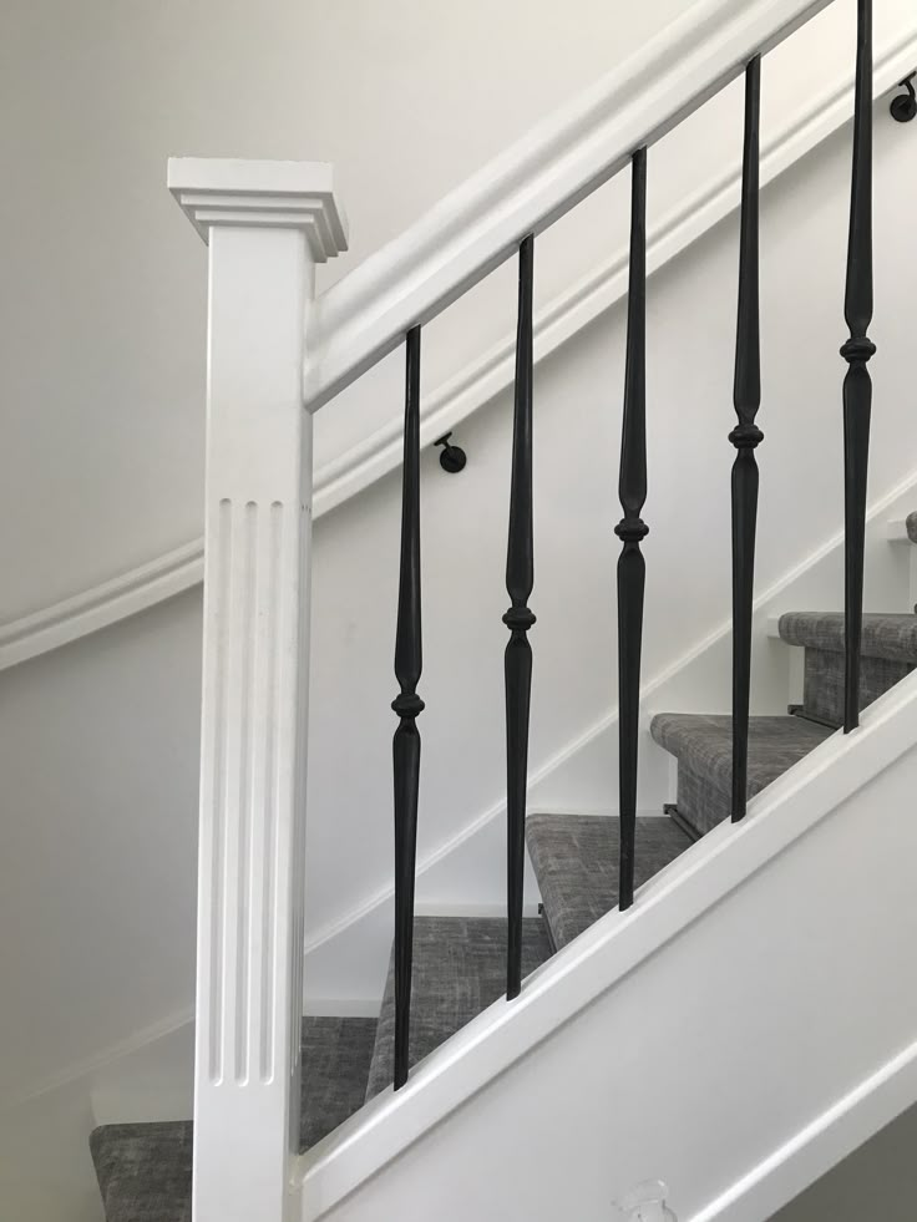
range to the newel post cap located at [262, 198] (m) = 1.42
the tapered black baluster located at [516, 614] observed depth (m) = 1.51
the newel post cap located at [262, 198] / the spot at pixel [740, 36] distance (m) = 0.52
